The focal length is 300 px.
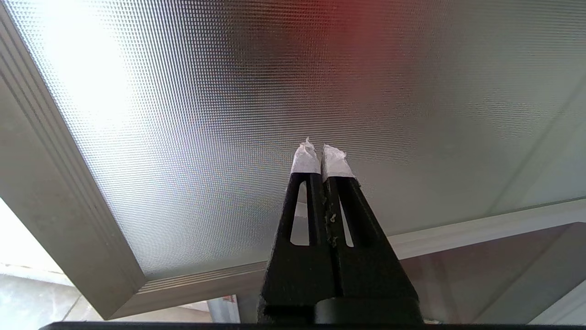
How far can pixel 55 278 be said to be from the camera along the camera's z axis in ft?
3.69

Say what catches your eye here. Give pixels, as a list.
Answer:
- door (284, 83)

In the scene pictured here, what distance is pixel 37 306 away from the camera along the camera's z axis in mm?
1087

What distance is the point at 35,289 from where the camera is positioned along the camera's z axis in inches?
44.41
